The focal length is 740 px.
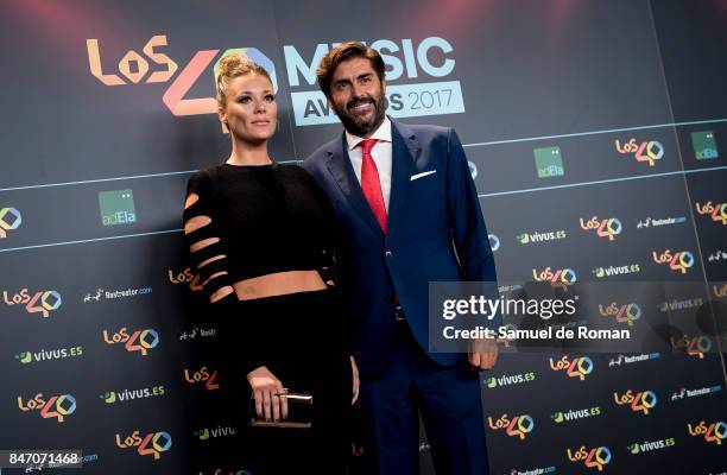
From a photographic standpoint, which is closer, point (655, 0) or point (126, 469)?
point (126, 469)

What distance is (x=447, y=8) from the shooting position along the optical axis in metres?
3.84

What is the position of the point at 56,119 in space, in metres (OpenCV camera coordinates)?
(-1.33, -0.51, 3.21)

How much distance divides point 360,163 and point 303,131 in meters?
0.88

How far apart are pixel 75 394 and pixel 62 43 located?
1529 mm

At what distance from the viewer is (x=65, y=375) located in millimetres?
3104

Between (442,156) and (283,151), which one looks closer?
(442,156)

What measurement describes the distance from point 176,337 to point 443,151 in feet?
4.78

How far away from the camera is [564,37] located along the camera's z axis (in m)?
3.97

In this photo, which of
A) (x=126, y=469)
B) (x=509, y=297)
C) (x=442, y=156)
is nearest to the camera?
(x=442, y=156)

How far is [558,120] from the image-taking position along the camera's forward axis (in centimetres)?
390

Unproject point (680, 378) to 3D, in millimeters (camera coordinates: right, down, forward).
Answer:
(1651, 734, 3857)

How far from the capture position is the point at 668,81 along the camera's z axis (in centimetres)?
407

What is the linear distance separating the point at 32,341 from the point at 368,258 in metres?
1.54

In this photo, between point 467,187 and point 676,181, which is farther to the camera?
point 676,181

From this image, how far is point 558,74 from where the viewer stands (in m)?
3.94

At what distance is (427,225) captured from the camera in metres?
2.58

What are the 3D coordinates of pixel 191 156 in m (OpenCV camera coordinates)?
(-0.77, -0.37, 3.34)

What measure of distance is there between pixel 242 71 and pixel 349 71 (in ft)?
1.27

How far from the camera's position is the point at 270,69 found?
352 cm

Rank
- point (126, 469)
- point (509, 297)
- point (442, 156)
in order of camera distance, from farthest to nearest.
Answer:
point (509, 297), point (126, 469), point (442, 156)

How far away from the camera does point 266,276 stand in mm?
2484

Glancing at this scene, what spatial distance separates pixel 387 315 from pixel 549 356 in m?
1.50
